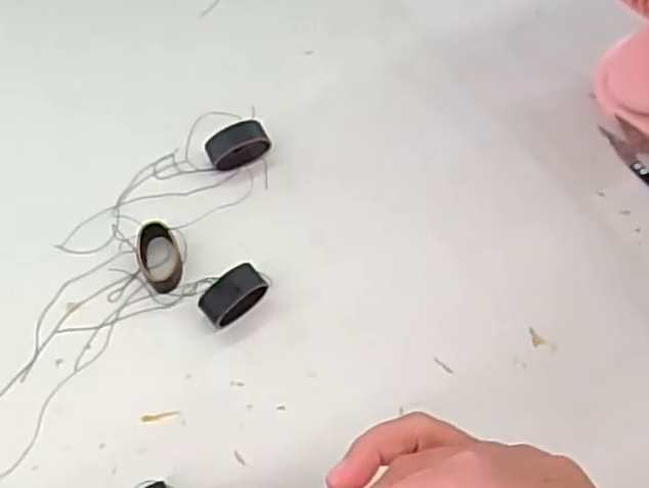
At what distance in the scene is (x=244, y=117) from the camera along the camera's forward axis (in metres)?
0.45

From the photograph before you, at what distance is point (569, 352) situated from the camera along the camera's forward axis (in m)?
0.39

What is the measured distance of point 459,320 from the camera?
0.40 m

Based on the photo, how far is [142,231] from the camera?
0.40 metres

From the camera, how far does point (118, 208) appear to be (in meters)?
0.43

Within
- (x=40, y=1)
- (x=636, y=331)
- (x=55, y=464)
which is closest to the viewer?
(x=55, y=464)

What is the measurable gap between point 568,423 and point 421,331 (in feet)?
0.30

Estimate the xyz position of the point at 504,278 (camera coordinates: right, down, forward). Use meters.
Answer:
(0.106, 0.020, 0.407)

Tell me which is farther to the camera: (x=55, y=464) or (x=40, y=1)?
(x=40, y=1)

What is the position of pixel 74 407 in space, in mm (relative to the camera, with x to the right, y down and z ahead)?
(-134, 88, 371)

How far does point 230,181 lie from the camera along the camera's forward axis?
1.421 ft

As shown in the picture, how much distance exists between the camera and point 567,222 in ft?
1.37

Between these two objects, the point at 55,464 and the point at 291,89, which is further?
the point at 291,89

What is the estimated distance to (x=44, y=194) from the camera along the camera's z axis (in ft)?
1.47

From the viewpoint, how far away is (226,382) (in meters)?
0.38

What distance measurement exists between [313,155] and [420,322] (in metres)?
0.13

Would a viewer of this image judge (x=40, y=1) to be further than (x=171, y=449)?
Yes

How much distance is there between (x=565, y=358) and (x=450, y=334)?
6.5cm

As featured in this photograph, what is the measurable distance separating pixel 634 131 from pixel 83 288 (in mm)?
360

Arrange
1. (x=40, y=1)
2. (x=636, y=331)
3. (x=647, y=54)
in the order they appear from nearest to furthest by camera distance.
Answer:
(x=636, y=331)
(x=647, y=54)
(x=40, y=1)

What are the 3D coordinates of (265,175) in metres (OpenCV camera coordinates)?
(-0.037, -0.043, 0.437)

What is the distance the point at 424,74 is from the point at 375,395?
225 millimetres

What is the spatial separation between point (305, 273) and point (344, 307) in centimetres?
3.1
